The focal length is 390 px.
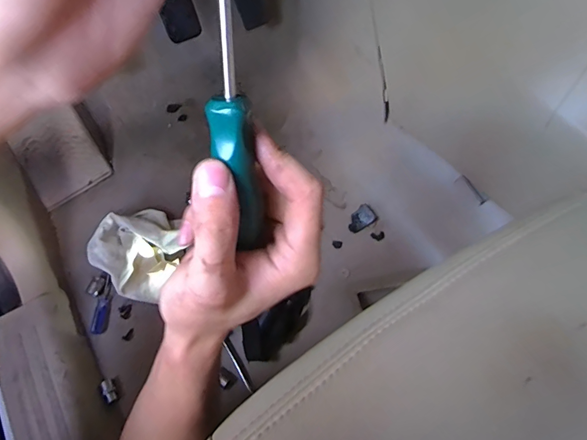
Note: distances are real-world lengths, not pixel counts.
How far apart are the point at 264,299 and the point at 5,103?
14.7cm

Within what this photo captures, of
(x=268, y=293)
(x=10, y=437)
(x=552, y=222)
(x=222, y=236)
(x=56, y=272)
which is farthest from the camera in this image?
(x=56, y=272)

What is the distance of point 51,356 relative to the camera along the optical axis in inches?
19.81

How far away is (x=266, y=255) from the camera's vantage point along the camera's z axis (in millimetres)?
223

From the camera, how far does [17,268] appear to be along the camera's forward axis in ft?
1.758

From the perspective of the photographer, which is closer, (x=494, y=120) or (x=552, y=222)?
(x=552, y=222)

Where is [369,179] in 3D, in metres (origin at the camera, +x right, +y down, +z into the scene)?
(0.125, -0.065, 0.642)

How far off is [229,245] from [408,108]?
1.527 ft

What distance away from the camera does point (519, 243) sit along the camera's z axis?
270 mm

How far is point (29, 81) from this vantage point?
0.146m

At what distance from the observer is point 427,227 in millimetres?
587

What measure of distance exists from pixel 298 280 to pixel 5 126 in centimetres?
15.4

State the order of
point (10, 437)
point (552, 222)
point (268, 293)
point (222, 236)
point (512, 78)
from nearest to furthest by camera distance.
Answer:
point (222, 236), point (268, 293), point (552, 222), point (512, 78), point (10, 437)

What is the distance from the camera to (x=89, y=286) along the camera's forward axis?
0.575 metres

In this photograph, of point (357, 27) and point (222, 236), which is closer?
point (222, 236)

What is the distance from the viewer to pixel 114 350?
53.9 cm

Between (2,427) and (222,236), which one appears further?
(2,427)

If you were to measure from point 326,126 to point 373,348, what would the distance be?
52.6cm

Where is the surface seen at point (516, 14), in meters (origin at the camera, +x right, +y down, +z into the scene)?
(0.227, -0.208, 0.400)

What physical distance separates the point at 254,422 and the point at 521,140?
0.429 meters

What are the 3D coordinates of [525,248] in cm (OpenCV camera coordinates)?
(15.9, 2.0, 26.7)

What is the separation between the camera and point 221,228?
0.624ft

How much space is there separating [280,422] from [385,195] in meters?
0.464
